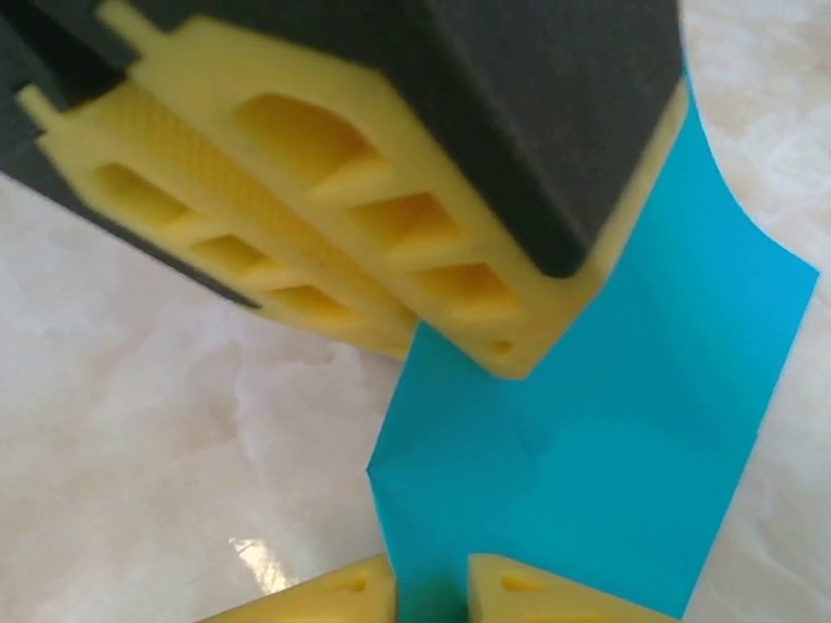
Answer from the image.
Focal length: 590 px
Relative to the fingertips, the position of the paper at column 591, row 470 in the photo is higher.
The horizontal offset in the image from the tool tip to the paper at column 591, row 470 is 3 centimeters to the right.
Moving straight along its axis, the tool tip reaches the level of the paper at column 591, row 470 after 3 centimeters.
